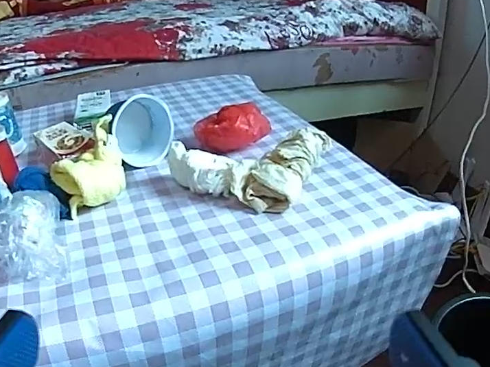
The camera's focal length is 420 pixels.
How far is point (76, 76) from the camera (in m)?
0.762
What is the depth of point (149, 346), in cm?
30.5
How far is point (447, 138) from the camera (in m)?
1.171
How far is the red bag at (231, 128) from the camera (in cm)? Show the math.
True size ~ 5.4 cm
Endpoints: (220, 109), (243, 147)
Size in the image = sqrt((243 - 220)**2 + (147 - 109)**2) = 44 px
Distance = focal length * true size / size in the image = 420 * 5.4 / 44 = 51.5 cm
